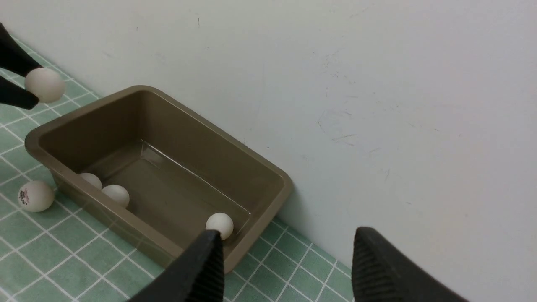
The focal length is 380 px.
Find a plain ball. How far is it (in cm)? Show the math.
Position in the image: (36, 193)
Edges: (29, 182), (43, 210)
Apparent span = √((43 − 29)² + (210 − 182)²) = 31 px
Actual span ≈ 4.0 cm
Distance from the camera = focal length × actual span ÷ apparent span = 380 × 4.0 ÷ 31 = 49.0 cm
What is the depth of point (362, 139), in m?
0.519
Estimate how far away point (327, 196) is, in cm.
58.9
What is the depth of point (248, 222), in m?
0.618
